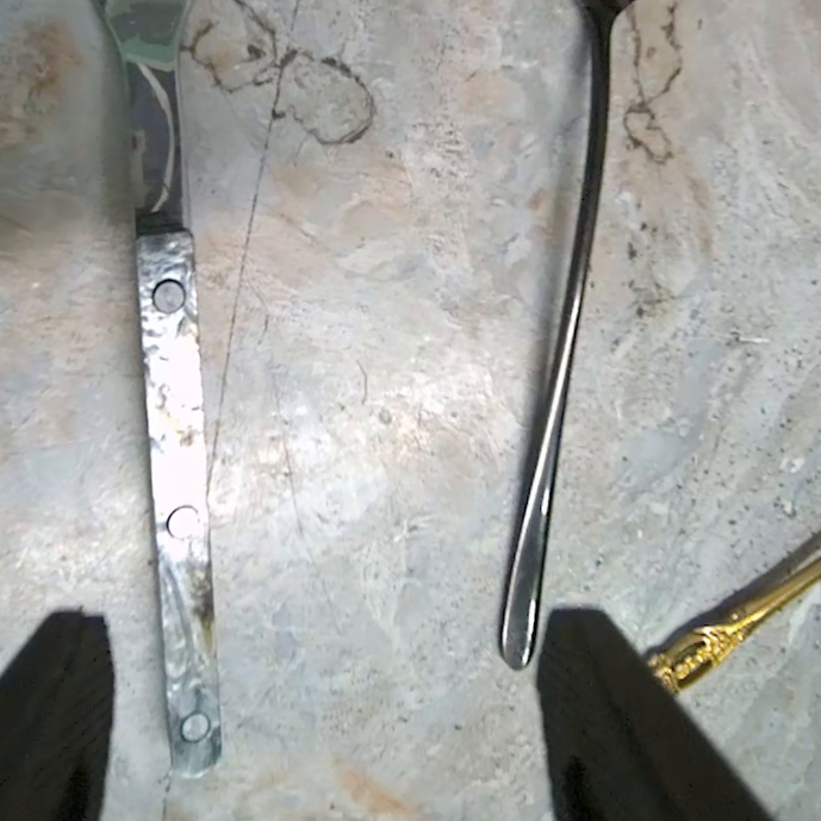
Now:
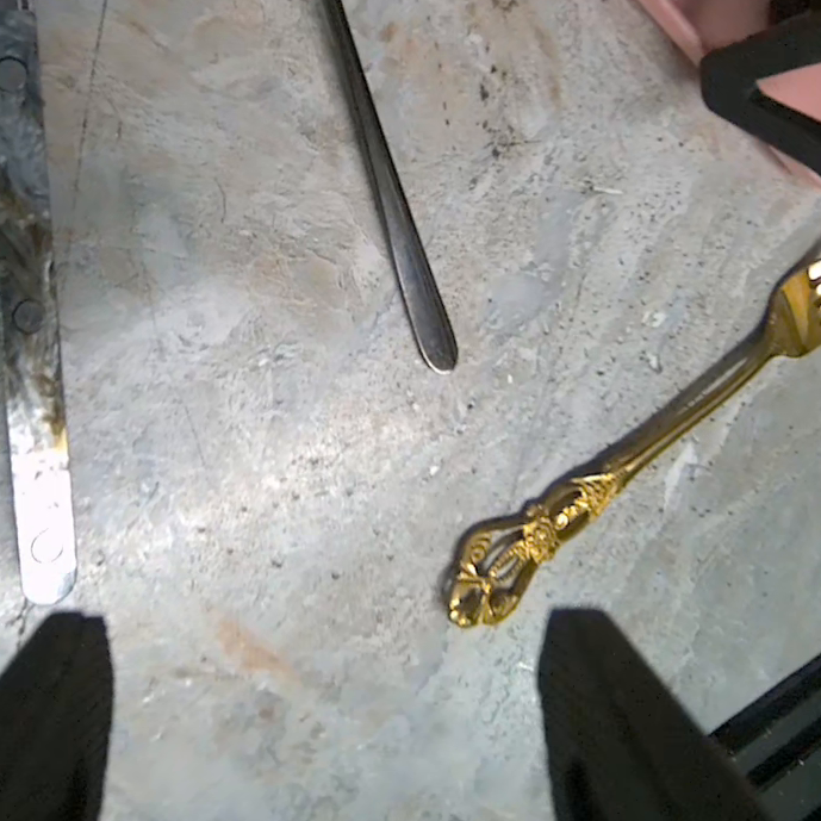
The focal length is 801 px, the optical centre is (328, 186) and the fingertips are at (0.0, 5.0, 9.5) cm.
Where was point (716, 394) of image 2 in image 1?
out of view
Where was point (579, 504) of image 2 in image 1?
[703, 654]
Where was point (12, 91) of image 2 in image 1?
[170, 311]
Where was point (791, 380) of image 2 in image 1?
out of view
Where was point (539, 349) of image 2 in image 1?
[671, 503]
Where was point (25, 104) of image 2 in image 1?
[183, 322]
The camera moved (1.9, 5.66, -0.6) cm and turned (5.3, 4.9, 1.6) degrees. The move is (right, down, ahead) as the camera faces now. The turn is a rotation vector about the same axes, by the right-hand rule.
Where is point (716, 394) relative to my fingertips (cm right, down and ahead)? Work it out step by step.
In image 1: out of view, so can't triangulate
Depth ≈ 24.4 cm
Right of the camera ≈ 11.8 cm
Down from the camera ≈ 5.9 cm
From the fingertips = (right, down, depth) - fingertips = (11.8, 5.9, 24.4) - (0.0, 5.0, 9.5) = (11.8, 0.9, 14.9) cm
If I closed now, would that point be between the fingertips? no
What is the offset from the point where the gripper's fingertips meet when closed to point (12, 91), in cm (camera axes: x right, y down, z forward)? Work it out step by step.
In image 1: (170, 311)
Lens distortion: small
Without the rotation = (170, 311) rotated by (-5.3, -4.9, -1.6) degrees = (98, 397)
Disparity in y = 397 - 91 = 306 px
Pixels from centre = 397 - 186 = 211 px
Depth = (focal length · move down - pixels from centre · move ahead) / disparity = (801 · 5.66 - 211 · (-0.6)) / 306 = (4533.66 - (-126.6)) / 306 = 4660.26 / 306 = 15.2 cm
Right of the camera = (x - centre x) · depth / focal length = (12 - 328) · 15.2 / 801 = -6.0 cm
Down from the camera = (y - centre y) · depth / focal length = (91 - 186) · 15.2 / 801 = -1.8 cm
From the fingertips = (right, down, depth) - fingertips = (-6.0, -1.8, 15.2) - (0.0, 5.0, 9.5) = (-6.0, -6.8, 5.7) cm
If I closed now, would that point be between the fingertips? no
